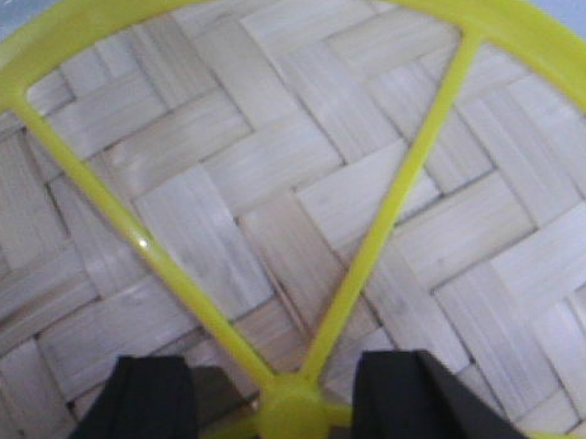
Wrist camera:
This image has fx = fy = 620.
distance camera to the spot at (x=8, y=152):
14.4 centimetres
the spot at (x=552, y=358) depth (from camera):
14.2 centimetres
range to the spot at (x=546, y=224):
14.5 centimetres
